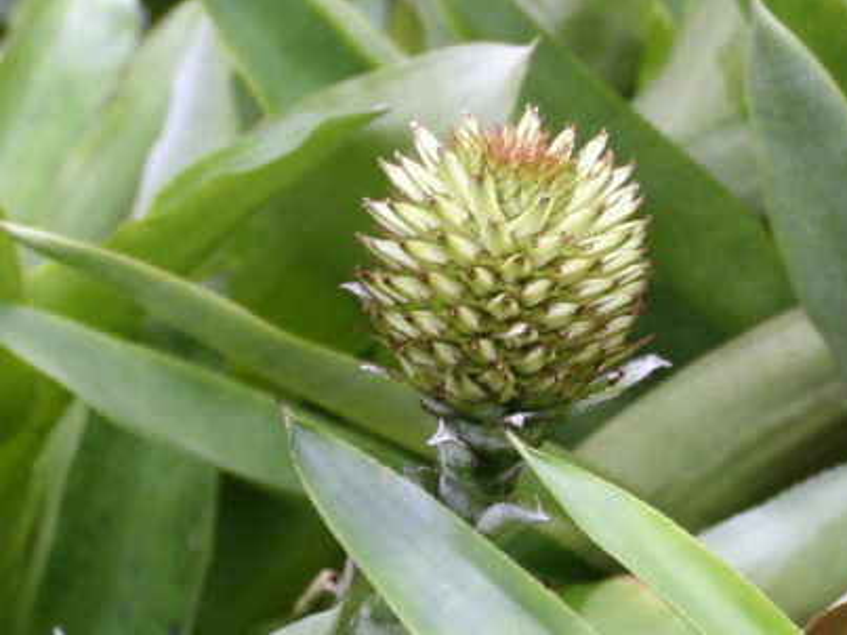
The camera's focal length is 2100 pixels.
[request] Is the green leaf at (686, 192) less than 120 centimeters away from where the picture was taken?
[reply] Yes
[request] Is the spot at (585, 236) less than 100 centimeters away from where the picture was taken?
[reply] Yes
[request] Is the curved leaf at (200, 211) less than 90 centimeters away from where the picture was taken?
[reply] Yes
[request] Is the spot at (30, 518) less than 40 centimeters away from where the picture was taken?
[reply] No
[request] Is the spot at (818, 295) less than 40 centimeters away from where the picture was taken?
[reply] No
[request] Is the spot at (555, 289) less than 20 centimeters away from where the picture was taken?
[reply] No
